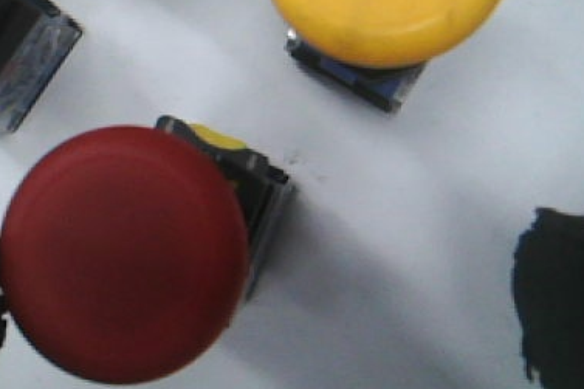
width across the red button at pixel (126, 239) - 3.8 centimeters
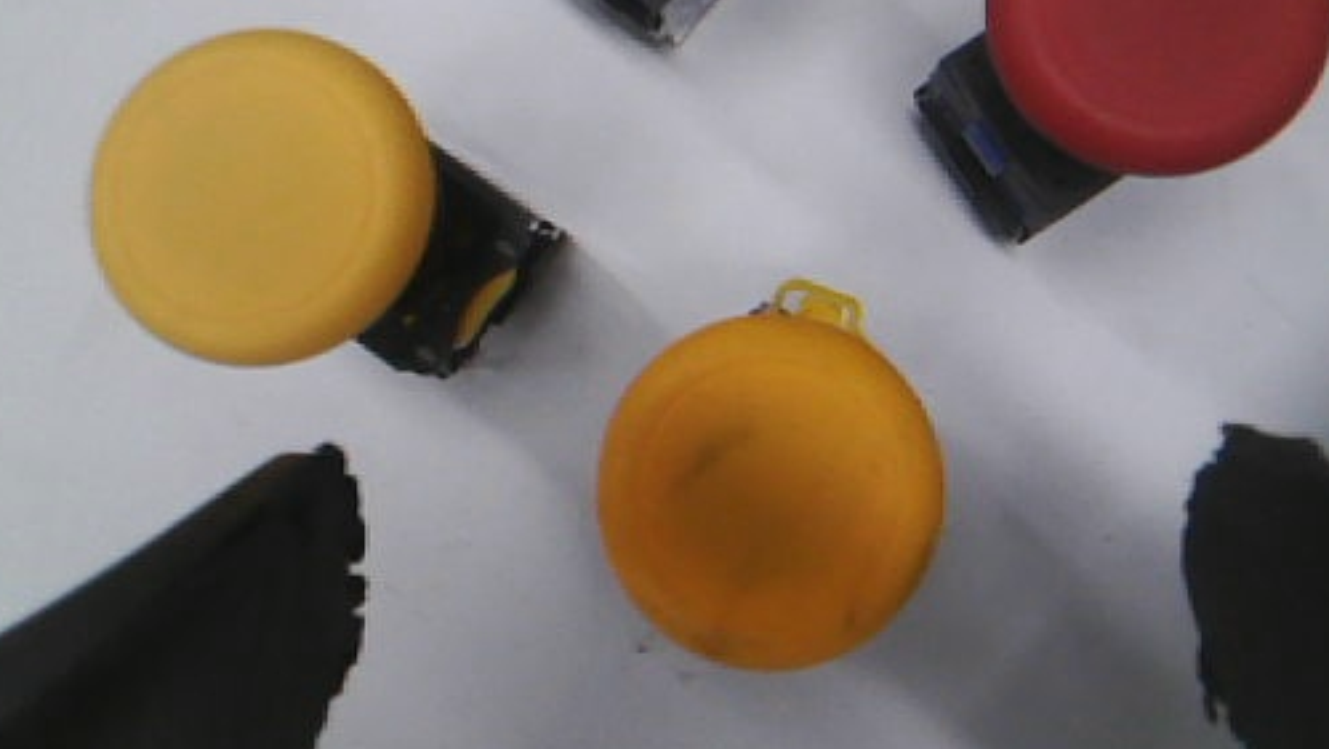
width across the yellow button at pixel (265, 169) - 3.7 centimeters
